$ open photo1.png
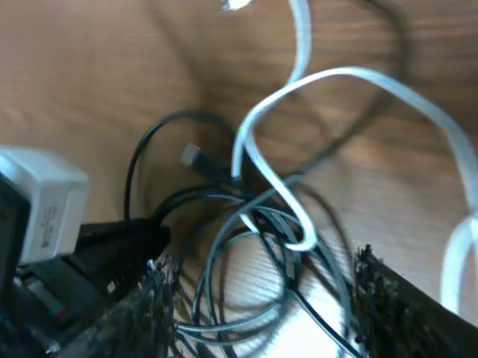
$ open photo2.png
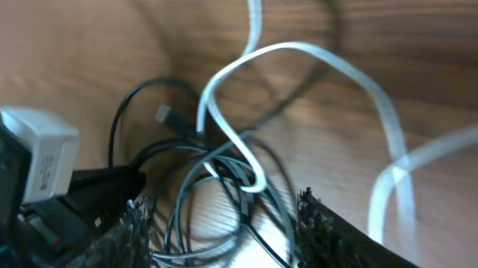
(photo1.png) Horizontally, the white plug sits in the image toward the left.
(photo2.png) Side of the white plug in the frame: left.
